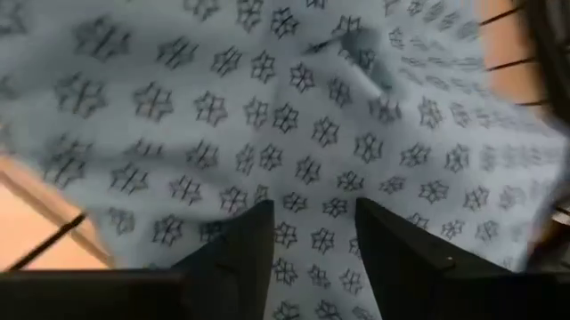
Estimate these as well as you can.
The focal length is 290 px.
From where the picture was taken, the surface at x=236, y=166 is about 10.4 centimetres away.
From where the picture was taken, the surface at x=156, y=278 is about 3.4 centimetres away.
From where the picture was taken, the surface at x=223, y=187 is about 10.3 centimetres away.
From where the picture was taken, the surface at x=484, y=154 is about 12.3 centimetres away.
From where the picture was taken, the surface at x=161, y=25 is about 8.7 centimetres away.
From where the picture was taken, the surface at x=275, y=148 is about 10.8 centimetres away.
